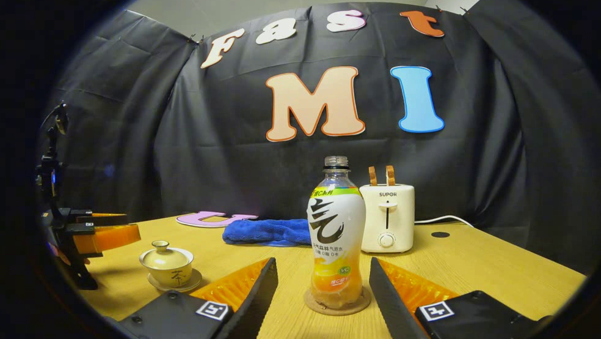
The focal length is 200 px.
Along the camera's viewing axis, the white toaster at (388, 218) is 386 millimetres out.
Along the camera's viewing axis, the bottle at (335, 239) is 188 millimetres out.
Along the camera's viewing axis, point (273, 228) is 503 millimetres out.
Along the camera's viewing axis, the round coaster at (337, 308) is 187 millimetres out.
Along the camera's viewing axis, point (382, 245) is 376 millimetres out.
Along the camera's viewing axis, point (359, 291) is 198 millimetres out.
